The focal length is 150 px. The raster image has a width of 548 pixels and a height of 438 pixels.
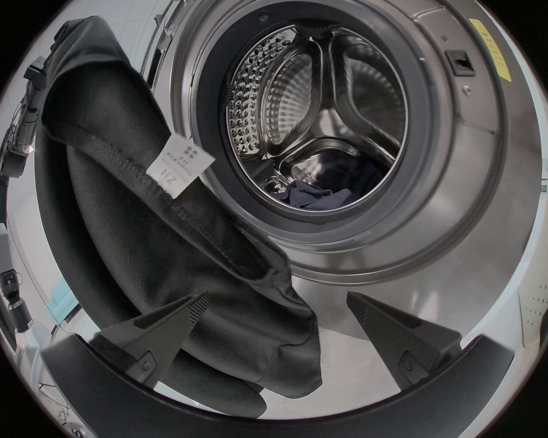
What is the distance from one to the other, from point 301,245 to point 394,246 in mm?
119

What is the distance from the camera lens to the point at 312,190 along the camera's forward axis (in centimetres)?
33.2

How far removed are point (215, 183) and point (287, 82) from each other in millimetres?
362

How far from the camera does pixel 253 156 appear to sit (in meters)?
0.478

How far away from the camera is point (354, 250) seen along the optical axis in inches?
6.30

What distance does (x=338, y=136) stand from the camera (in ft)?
1.107

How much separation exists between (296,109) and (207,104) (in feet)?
0.885

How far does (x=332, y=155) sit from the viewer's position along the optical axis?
1.266 feet

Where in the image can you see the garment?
[171,244]

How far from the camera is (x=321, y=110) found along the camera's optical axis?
0.322 meters

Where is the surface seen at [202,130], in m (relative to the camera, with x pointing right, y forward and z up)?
(-0.125, 0.218, 0.151)

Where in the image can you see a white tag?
(180,164)

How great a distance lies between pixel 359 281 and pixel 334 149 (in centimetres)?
33.9

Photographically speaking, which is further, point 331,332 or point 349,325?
point 331,332

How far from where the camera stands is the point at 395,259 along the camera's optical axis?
132 mm

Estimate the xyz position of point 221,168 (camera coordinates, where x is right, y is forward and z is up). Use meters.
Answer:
(-0.102, 0.265, 0.094)

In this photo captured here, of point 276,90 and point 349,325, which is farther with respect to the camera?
point 276,90

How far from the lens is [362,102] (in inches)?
10.32
